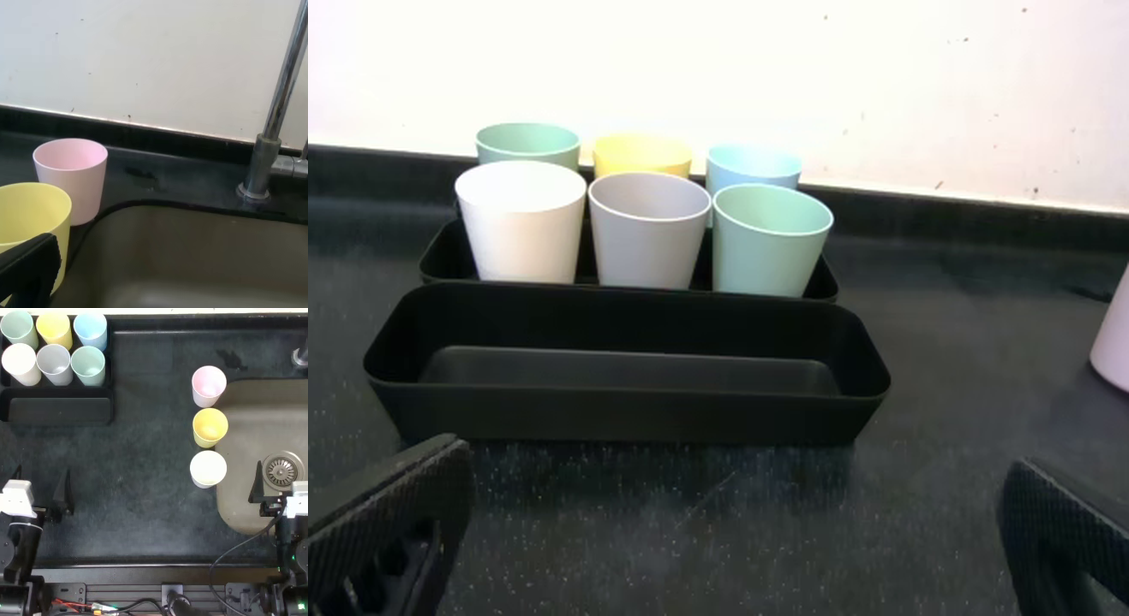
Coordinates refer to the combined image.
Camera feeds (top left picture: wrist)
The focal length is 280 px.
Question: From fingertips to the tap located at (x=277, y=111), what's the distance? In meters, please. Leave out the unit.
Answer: 0.320

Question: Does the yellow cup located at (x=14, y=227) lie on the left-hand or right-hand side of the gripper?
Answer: left

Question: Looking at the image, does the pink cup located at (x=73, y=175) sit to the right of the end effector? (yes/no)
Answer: No

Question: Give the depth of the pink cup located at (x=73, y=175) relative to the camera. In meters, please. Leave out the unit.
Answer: 0.281

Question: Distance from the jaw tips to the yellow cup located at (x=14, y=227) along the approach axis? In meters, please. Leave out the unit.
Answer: 0.115

